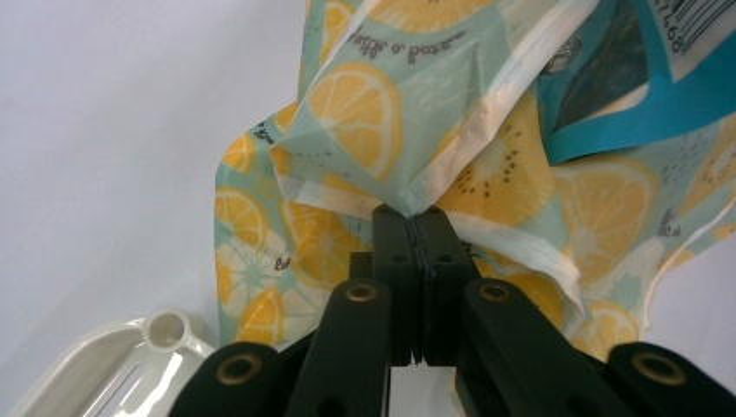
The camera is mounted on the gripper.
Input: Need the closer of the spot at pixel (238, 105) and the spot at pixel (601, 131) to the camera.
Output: the spot at pixel (601, 131)
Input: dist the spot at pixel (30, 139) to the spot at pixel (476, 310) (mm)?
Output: roughly 224 mm
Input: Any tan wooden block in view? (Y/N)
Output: N
